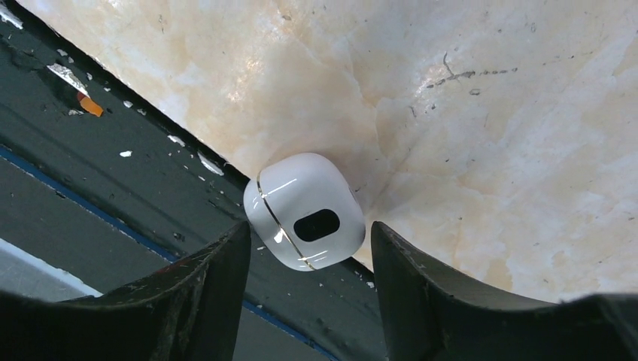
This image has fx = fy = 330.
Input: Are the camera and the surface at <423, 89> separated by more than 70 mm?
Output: Yes.
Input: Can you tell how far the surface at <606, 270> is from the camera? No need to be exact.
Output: 162 mm.
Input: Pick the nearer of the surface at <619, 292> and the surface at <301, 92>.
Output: The surface at <301, 92>.
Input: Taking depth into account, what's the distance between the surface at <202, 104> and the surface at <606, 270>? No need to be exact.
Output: 210 mm.
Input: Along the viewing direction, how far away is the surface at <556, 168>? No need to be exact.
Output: 138 mm.
